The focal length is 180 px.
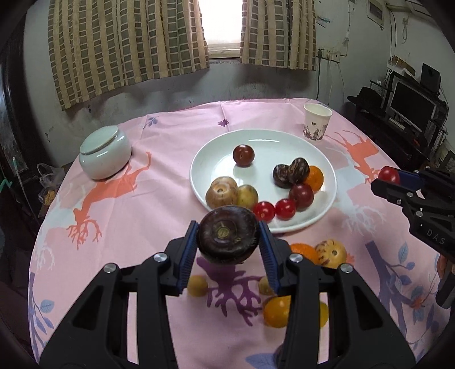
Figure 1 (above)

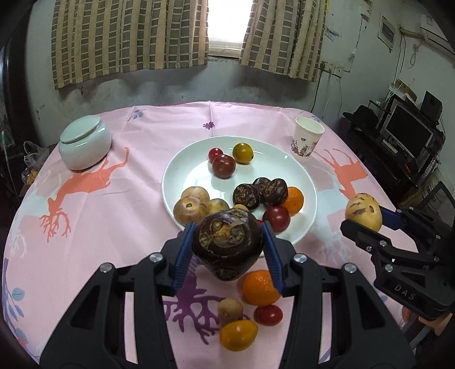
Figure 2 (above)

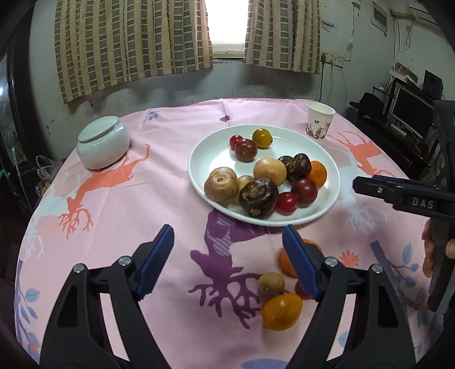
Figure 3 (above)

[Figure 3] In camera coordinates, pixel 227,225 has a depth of 22 cm.
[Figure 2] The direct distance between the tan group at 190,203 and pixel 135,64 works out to 80 cm.
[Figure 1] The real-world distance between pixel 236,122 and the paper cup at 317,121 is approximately 21 cm.
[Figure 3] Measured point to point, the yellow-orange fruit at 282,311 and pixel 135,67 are 96 cm apart.
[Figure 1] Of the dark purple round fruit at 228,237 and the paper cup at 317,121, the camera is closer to the dark purple round fruit.
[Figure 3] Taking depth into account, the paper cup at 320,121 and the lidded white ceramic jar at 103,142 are 47 cm apart.
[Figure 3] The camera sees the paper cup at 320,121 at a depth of 34 cm.
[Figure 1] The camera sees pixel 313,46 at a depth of 67 cm.
